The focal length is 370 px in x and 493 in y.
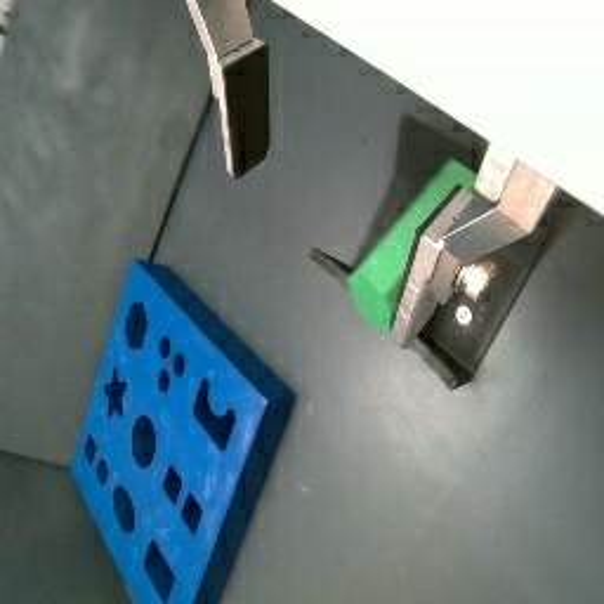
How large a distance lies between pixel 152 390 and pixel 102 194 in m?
0.198

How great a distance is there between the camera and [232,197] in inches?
16.57

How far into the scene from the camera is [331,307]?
0.345 meters

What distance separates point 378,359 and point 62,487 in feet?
1.567

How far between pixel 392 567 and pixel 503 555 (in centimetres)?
8.4

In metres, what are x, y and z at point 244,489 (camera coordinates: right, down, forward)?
(-0.047, 0.129, 0.343)

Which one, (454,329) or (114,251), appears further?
(114,251)

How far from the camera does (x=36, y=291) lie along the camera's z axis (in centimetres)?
46.7

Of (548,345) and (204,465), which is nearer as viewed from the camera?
(548,345)

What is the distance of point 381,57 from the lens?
0.260ft

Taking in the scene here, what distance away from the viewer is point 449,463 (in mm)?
282

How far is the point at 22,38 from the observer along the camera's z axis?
39.5 centimetres

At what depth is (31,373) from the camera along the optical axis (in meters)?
0.493

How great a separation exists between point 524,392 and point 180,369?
309 millimetres

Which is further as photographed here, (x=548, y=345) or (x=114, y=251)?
(x=114, y=251)

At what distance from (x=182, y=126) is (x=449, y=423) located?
381mm

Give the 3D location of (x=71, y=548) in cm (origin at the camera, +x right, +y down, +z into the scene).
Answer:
(-28.9, 23.7, 47.4)

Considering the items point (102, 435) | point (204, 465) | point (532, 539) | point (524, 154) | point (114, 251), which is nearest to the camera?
point (524, 154)

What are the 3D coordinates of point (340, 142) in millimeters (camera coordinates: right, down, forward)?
(44, -116, 352)

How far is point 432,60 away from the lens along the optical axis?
0.233 ft

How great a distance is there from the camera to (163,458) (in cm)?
37.9

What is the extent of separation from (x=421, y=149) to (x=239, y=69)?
7.80 inches

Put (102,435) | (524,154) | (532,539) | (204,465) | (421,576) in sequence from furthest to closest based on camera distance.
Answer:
1. (102,435)
2. (204,465)
3. (421,576)
4. (532,539)
5. (524,154)
